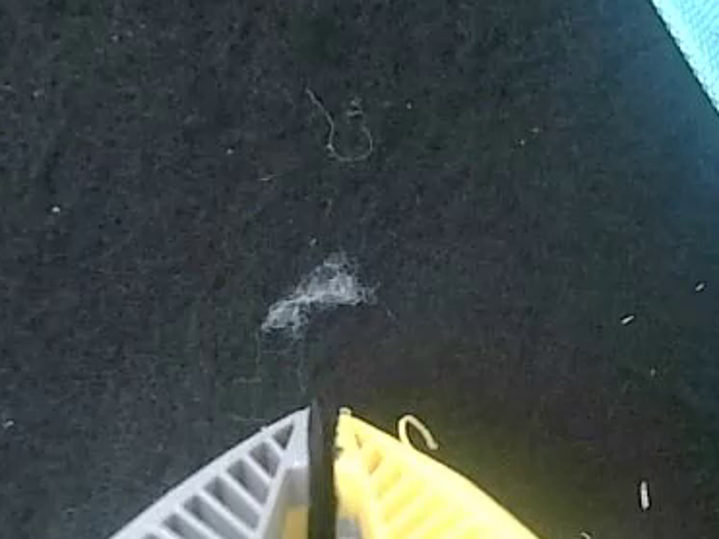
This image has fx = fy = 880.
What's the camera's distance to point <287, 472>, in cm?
12.6
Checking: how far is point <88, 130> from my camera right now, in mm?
189
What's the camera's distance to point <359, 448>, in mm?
135
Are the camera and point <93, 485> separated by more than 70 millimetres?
Yes.
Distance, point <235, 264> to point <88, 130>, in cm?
4.2
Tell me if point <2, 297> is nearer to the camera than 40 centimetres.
Yes.
